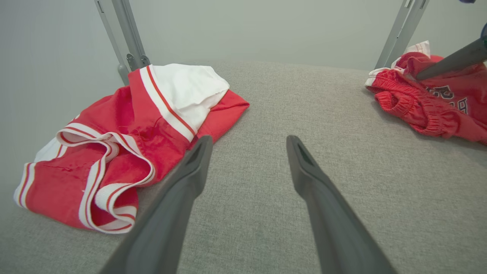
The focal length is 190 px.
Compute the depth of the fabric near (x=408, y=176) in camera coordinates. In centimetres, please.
about 19.3 centimetres
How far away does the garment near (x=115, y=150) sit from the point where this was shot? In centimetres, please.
about 18.4 centimetres
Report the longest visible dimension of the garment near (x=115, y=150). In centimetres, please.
about 25.3 centimetres
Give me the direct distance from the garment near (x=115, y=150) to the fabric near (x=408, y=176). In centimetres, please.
about 30.6 centimetres
